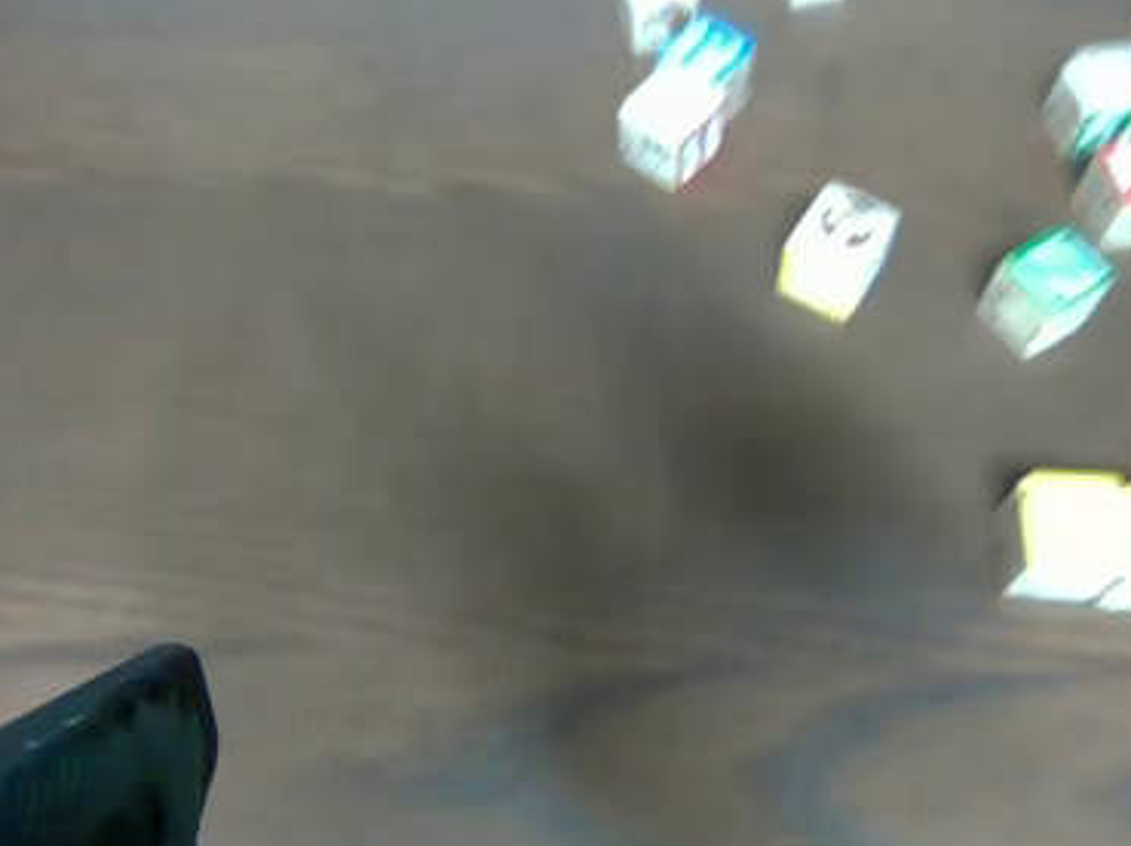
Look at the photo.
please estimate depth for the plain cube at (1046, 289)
Its depth is about 34.9 cm.
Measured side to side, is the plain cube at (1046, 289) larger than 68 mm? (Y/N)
N
